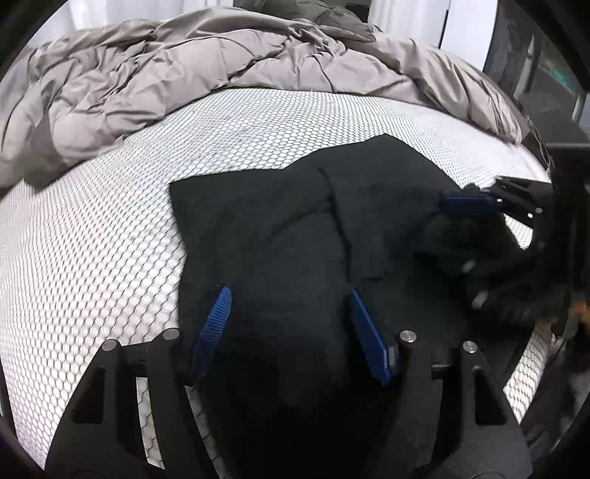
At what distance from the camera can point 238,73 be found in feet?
1.37

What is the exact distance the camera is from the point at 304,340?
10.0 cm

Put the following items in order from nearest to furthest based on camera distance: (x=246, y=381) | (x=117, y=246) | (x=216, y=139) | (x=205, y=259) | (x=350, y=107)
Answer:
(x=246, y=381) → (x=205, y=259) → (x=117, y=246) → (x=216, y=139) → (x=350, y=107)

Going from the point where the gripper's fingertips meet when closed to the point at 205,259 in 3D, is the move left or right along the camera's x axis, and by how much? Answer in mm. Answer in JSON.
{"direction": "left", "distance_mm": 48}

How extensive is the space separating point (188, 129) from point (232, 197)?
0.24m

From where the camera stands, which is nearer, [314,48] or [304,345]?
[304,345]

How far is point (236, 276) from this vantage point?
12.0 cm

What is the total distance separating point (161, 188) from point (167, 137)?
128 mm

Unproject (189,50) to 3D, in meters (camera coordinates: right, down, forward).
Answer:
(-0.213, -0.390, 0.340)

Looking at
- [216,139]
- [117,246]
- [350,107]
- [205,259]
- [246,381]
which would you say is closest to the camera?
[246,381]

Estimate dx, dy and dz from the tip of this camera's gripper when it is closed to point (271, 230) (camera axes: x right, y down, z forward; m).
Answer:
(-0.010, -0.035, 0.008)

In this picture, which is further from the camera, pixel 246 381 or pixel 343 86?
pixel 343 86

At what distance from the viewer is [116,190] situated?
0.22m

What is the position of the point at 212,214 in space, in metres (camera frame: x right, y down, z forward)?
(-0.050, -0.010, 0.145)

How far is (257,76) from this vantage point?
418 millimetres

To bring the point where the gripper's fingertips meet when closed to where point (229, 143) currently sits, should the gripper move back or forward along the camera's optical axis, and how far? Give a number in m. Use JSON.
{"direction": "forward", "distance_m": 0.165}

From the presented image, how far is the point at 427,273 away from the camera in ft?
0.42

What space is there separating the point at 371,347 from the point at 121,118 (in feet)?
1.48

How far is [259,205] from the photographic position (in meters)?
0.15

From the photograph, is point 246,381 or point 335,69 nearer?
point 246,381

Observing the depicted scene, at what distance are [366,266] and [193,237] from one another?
109mm

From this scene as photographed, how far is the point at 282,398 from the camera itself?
0.272ft

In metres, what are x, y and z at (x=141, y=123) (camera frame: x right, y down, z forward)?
(-0.256, -0.188, 0.305)

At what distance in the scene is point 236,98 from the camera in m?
0.40

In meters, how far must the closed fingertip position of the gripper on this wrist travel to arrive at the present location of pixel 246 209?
0.06

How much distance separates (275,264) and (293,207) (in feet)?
0.14

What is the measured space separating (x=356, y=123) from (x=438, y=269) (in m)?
0.32
